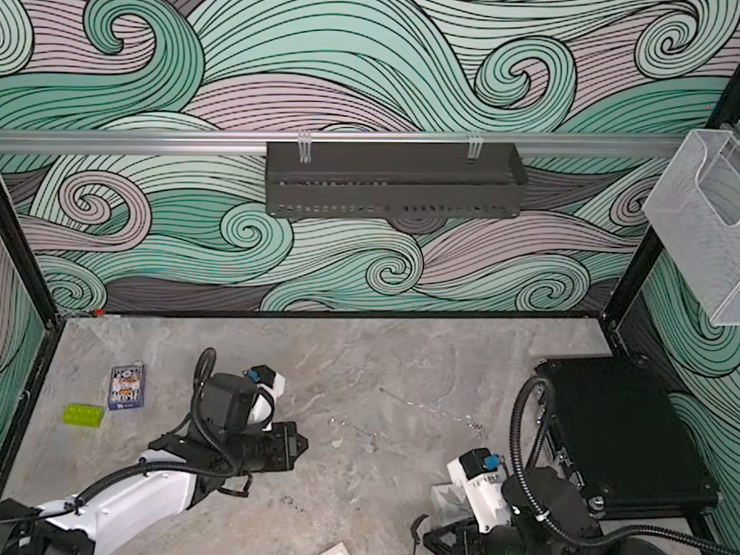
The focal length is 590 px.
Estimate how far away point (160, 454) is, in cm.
64.3
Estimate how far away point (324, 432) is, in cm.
105.2
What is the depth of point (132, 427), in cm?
107.0
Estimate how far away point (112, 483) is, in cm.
55.8
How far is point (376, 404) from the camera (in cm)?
109.4
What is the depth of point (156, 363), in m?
1.157
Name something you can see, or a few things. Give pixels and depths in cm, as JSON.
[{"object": "blue playing card box", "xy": [126, 380], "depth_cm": 110.5}, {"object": "right black corner post", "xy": [630, 280], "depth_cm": 118.8}, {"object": "green toy building brick", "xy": [73, 415], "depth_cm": 105.4}]
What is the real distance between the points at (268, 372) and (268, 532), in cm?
27.1
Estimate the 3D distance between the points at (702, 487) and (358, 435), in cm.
53.7
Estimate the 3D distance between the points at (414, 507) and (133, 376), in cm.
56.2
